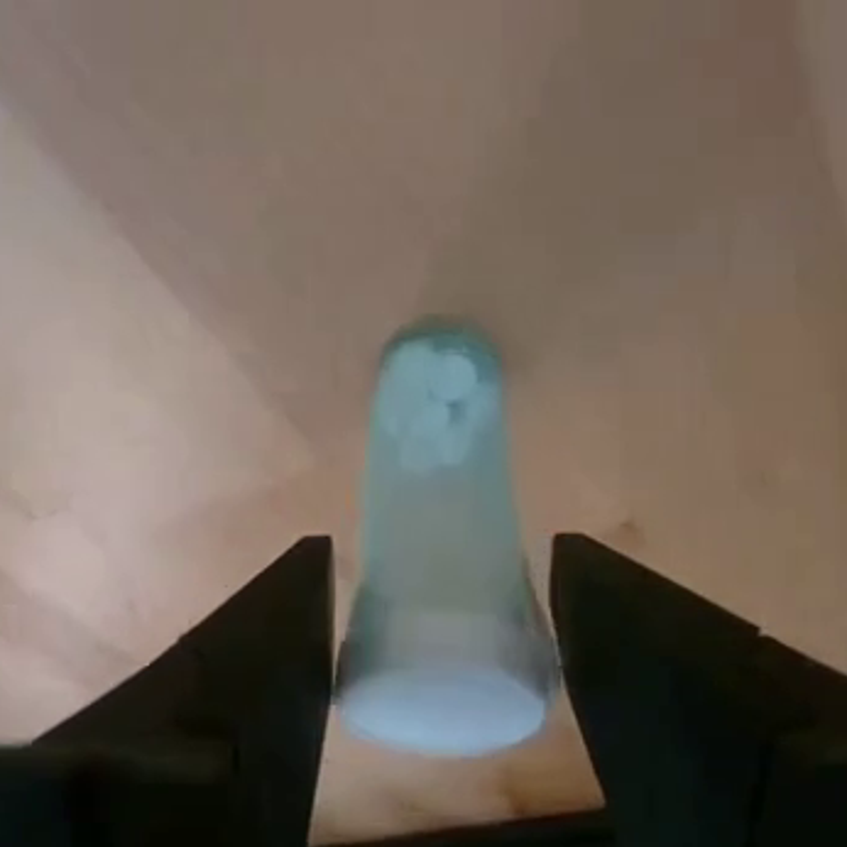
What horizontal-and-vertical displacement aligns the gripper with the small bottle at pixel [446, 676]? (Unit: millimetres)
3 mm left, 3 mm down
